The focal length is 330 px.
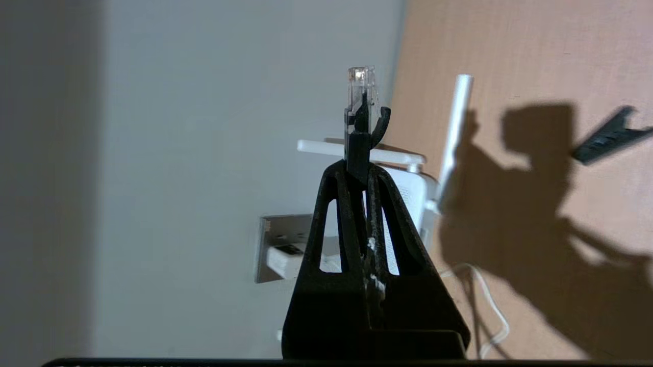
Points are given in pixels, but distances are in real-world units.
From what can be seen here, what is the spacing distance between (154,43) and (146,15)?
0.024 meters

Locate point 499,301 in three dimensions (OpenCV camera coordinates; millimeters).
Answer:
(202, 133, 388)

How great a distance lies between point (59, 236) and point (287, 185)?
0.233 meters

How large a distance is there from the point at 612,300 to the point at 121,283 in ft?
1.562

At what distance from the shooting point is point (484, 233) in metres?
0.405

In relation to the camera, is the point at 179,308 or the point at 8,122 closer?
the point at 8,122

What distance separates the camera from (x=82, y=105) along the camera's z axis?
11.49 inches

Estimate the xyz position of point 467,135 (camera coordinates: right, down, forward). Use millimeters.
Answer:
(180, -69, 427)

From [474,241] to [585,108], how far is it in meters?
0.186

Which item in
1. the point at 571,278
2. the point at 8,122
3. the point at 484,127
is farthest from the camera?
the point at 484,127

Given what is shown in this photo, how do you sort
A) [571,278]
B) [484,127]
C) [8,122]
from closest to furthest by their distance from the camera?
[8,122], [571,278], [484,127]

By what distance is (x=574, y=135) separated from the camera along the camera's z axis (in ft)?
1.084

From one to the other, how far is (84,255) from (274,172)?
208 mm

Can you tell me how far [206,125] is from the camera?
0.352m

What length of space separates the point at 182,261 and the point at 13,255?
0.141 metres

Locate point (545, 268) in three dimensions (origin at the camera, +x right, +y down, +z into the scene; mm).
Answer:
(231, 85, 350)

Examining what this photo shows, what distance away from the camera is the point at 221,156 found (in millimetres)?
366

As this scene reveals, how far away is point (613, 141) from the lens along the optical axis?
11.88 inches

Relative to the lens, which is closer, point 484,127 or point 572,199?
point 572,199

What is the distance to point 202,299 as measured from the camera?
38.4 centimetres

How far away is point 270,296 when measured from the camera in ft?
1.419

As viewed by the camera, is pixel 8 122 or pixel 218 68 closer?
pixel 8 122

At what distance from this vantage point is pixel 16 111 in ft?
0.871
